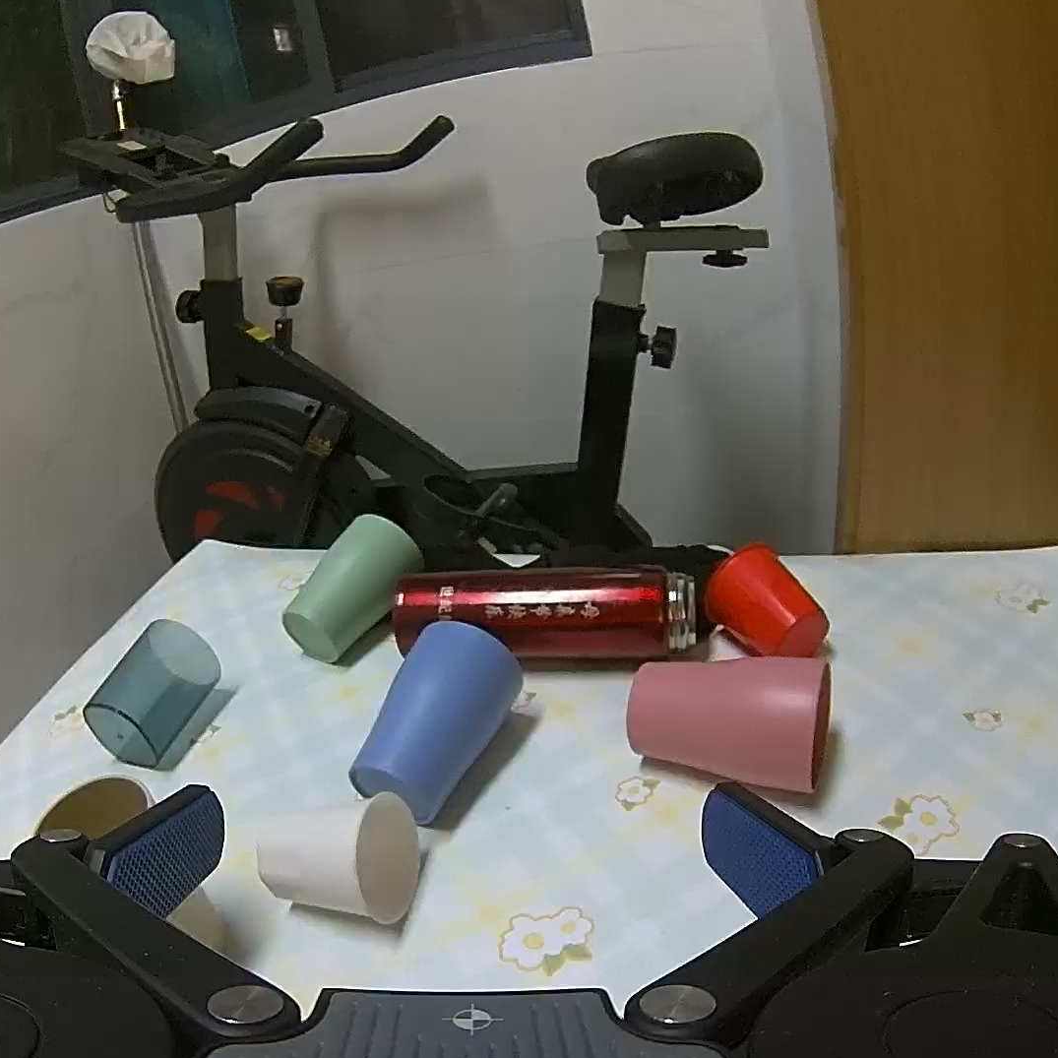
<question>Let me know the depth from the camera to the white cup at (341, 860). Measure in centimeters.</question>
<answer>32.2 cm.</answer>
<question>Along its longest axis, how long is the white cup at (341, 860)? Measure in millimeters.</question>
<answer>Approximately 81 mm.</answer>
